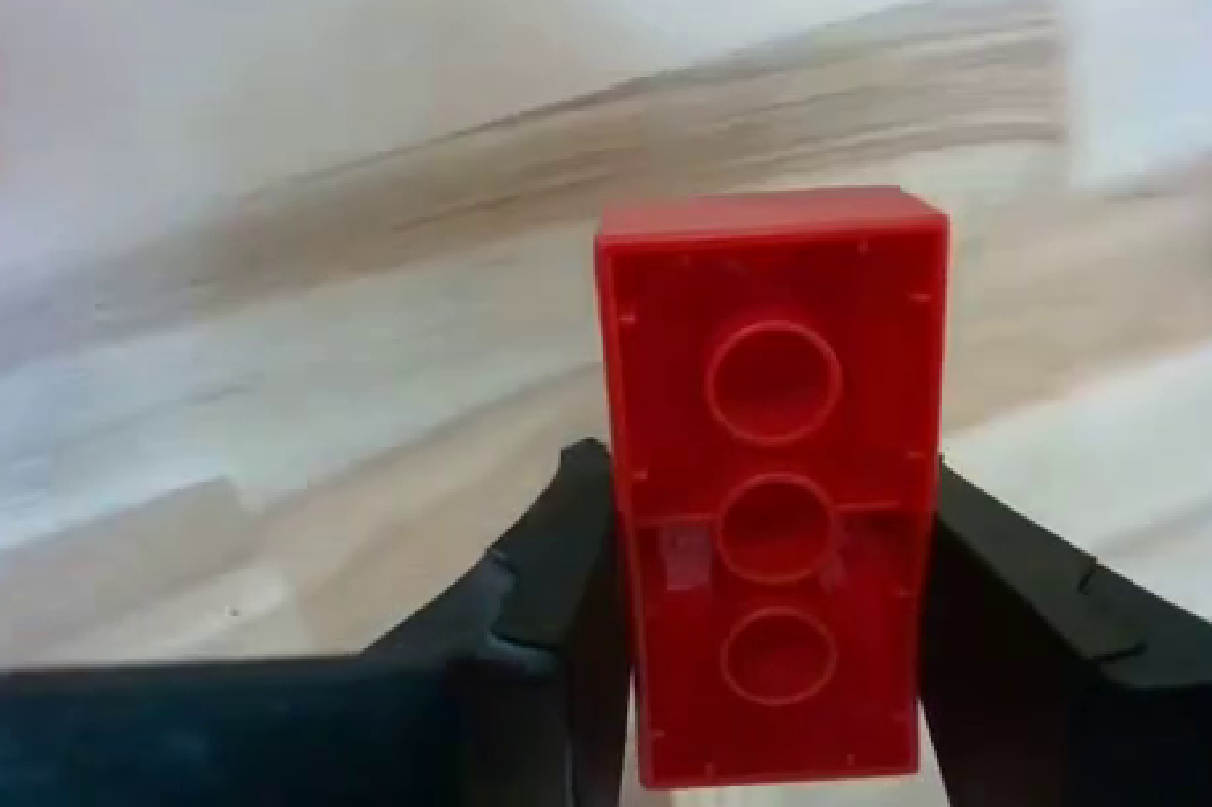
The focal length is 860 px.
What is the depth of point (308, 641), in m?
0.167
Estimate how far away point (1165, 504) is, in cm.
20.7
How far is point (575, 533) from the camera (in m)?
0.080
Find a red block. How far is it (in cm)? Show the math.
Location: (774, 292)
Endpoints: (616, 497), (936, 476)
Span in pixels = √((936 − 616)² + (497 − 476)²) = 321 px
True span ≈ 3.2 cm
Distance from the camera = focal length × true span / span in pixels = 860 × 3.2 / 321 = 8.6 cm
